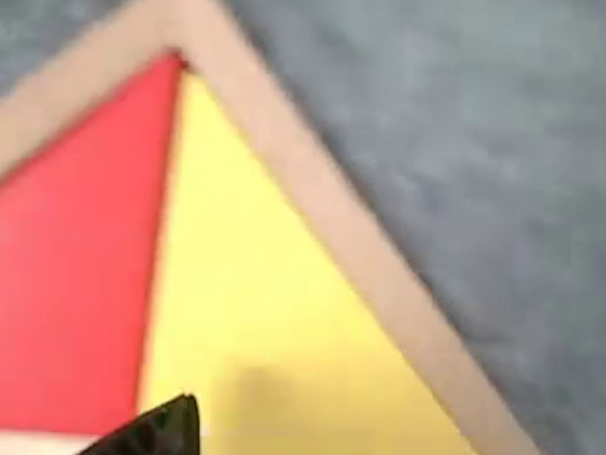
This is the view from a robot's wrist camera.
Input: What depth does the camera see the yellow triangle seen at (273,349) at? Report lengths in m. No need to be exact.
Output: Roughly 0.14 m
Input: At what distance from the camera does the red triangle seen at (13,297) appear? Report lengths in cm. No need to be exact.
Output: Roughly 14 cm
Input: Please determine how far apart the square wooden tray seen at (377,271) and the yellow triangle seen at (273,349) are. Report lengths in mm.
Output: Roughly 24 mm
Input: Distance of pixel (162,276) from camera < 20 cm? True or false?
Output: True
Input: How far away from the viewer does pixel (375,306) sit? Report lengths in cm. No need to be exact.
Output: Roughly 15 cm
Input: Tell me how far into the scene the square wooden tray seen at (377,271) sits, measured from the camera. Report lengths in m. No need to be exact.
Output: Roughly 0.14 m
